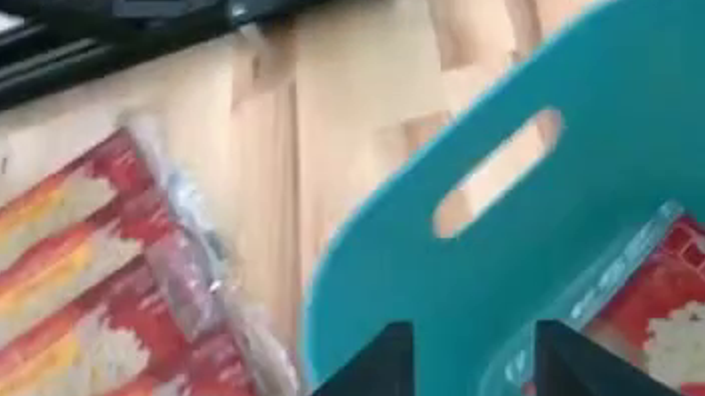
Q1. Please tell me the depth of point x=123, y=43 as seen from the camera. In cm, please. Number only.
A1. 48.6

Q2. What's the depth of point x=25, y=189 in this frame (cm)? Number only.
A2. 47.1

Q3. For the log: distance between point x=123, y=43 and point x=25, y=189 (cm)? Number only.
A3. 12.2

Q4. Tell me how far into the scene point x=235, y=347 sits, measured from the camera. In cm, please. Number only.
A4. 30.0

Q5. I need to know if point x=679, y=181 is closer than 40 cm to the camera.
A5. Yes

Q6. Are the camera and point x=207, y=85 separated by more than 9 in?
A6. Yes

